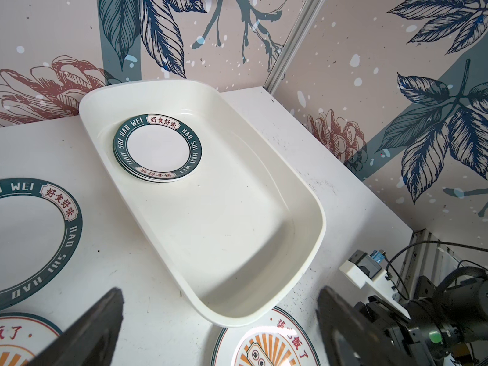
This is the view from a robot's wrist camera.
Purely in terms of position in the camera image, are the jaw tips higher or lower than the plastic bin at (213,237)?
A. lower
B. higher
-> A.
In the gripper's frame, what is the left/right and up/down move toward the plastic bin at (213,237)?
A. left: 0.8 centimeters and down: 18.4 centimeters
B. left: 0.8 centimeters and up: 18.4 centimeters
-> A.
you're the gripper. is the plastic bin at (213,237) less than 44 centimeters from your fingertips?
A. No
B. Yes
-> B.
